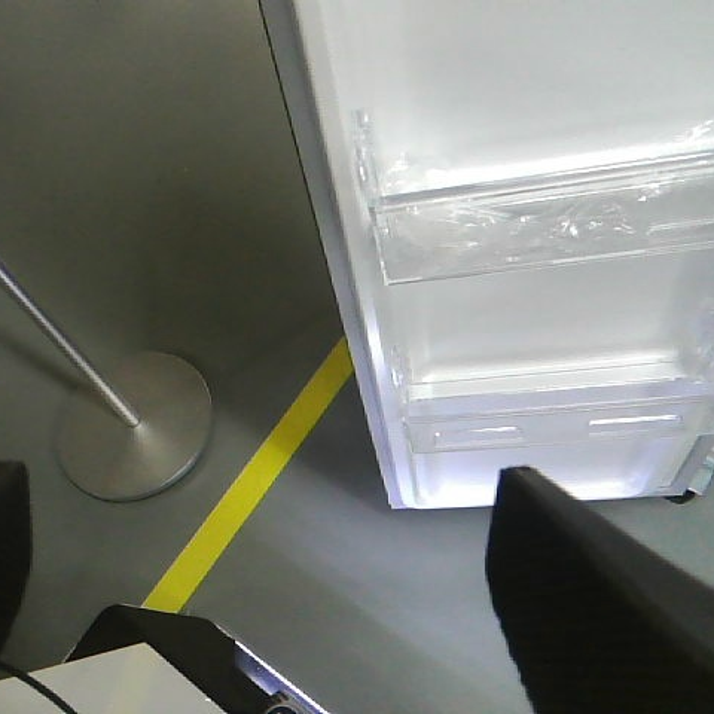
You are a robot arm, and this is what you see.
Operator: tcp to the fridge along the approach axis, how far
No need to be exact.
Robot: The fridge is 402 millimeters ahead.
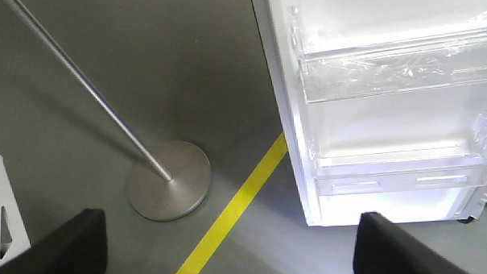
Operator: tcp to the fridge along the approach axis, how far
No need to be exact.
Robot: The fridge is 380 millimeters ahead.
